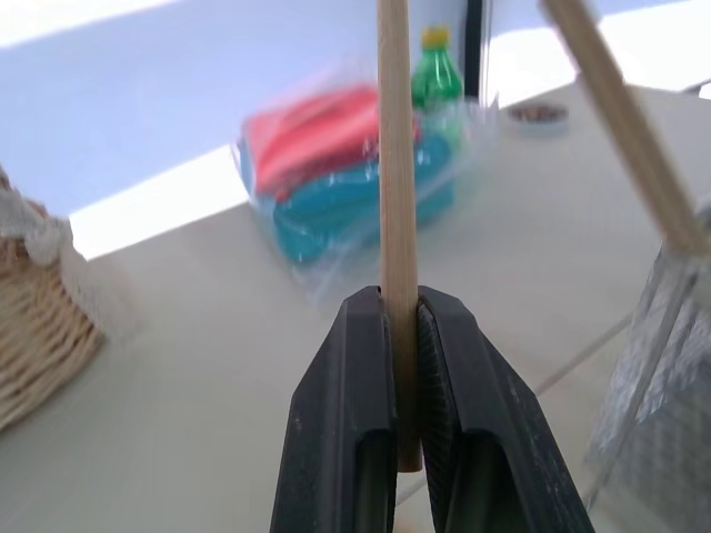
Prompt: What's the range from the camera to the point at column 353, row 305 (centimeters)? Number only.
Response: 8.1

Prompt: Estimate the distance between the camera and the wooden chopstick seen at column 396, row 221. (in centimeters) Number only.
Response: 8.7

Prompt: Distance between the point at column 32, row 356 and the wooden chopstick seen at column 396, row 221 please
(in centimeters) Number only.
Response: 30.8

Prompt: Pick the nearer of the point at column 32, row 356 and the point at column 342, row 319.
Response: point at column 342, row 319

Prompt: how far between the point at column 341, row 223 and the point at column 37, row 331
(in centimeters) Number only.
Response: 23.7

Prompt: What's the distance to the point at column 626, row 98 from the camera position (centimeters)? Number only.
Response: 11.4

